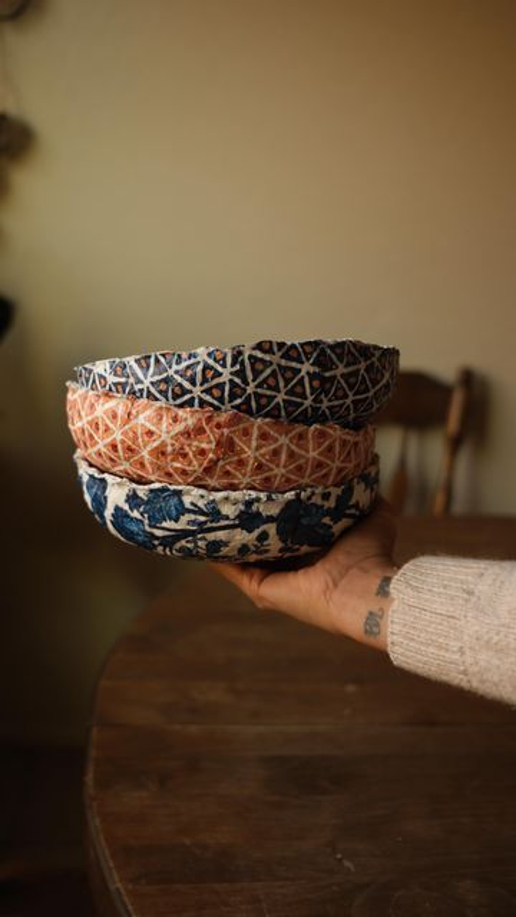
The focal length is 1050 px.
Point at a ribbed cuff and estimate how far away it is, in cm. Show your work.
Pixel: (433, 616)
Edge pixels: (427, 677), (439, 558)
Apparent size = sqrt((439 - 427)**2 + (677 - 558)**2) = 120 px
True size ~ 7.2 cm
Depth = focal length * true size / apparent size = 1050 * 7.2 / 120 = 63.0 cm
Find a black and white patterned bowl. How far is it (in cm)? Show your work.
Pixel: (260, 380)
Edge pixels: (76, 374), (394, 383)
Apparent size = sqrt((394 - 76)**2 + (383 - 374)**2) = 318 px
True size ~ 18.9 cm
Depth = focal length * true size / apparent size = 1050 * 18.9 / 318 = 62.4 cm
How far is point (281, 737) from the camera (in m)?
0.745
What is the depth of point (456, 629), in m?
0.615
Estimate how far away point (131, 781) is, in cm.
68.3
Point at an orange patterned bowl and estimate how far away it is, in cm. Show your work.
Pixel: (211, 446)
Edge pixels: (70, 429), (369, 463)
Apparent size = sqrt((369 - 70)**2 + (463 - 429)**2) = 301 px
True size ~ 18.1 cm
Depth = focal length * true size / apparent size = 1050 * 18.1 / 301 = 63.1 cm
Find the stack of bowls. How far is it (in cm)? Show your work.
Pixel: (231, 446)
Edge pixels: (76, 460), (371, 431)
Apparent size = sqrt((371 - 76)**2 + (460 - 431)**2) = 296 px
True size ~ 18.1 cm
Depth = focal length * true size / apparent size = 1050 * 18.1 / 296 = 64.2 cm
